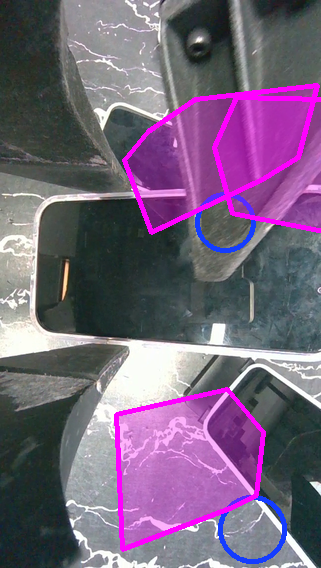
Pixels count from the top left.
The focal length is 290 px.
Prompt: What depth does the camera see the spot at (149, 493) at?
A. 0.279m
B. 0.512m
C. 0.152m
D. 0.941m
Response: A. 0.279m

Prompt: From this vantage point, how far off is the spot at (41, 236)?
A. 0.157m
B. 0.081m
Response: A. 0.157m

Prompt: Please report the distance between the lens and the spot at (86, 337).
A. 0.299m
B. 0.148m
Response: B. 0.148m

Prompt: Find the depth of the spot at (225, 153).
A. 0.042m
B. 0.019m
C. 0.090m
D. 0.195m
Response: C. 0.090m

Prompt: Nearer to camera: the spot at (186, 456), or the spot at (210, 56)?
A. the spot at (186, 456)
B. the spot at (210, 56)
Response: B. the spot at (210, 56)

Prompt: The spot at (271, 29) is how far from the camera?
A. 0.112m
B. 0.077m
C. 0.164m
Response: B. 0.077m

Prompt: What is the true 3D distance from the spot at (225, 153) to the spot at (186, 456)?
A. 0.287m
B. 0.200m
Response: A. 0.287m

